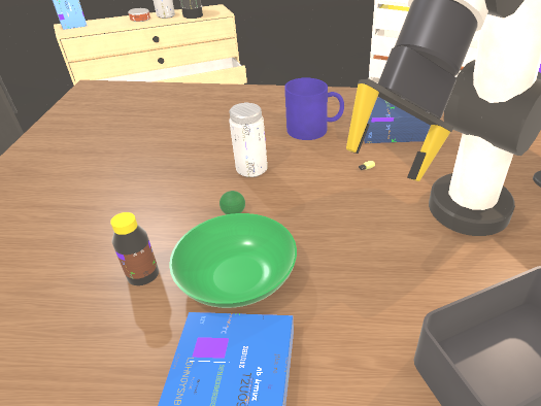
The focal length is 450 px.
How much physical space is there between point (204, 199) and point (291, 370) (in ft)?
1.223

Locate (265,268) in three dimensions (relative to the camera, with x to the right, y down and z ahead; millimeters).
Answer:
(-6, 98, 673)

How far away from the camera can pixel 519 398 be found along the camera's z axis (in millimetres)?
483

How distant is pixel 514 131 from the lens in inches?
22.22

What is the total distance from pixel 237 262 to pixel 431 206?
13.35 inches

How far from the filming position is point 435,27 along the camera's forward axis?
41.6cm

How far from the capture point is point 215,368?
1.703 feet

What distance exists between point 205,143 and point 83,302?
421mm

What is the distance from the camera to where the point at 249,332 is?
1.812ft

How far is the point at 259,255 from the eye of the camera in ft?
2.280

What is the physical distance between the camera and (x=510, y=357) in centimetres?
52.4

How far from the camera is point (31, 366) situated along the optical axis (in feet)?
1.923

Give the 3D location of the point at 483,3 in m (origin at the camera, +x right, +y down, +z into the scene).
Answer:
(0.208, -0.195, 0.415)

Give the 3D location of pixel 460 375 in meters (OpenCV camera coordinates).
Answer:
(0.195, 0.179, 0.437)

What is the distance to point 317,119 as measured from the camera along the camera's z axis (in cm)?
93.0
